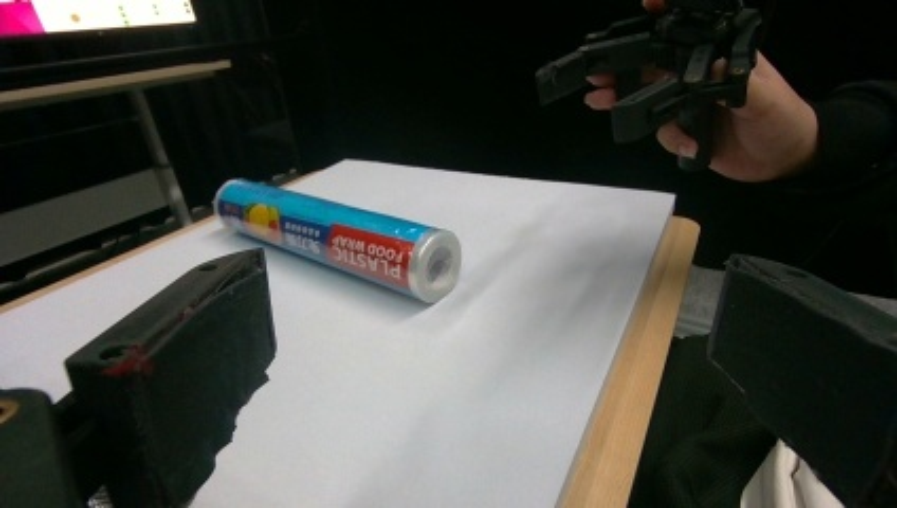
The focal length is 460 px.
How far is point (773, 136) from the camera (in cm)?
31.6
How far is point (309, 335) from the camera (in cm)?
35.7
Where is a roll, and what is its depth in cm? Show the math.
Location: (326, 240)
Edge pixels: (327, 266), (347, 206)
Apparent span = √((347 - 327)² + (266 - 206)²) = 63 px
Real span ≈ 5.8 cm
Distance from the camera = focal length × real span / apparent span = 460 × 5.8 / 63 = 42.3 cm
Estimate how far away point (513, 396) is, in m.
0.287
